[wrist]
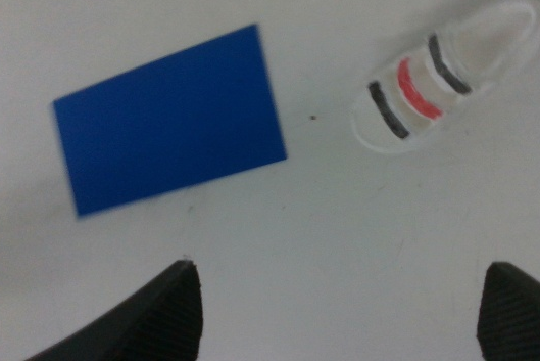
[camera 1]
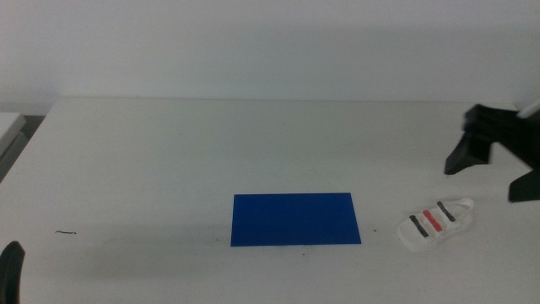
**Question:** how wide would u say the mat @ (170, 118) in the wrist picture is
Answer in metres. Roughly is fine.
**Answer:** 0.10 m

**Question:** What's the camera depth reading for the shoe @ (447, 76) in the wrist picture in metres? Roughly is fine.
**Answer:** 0.25 m

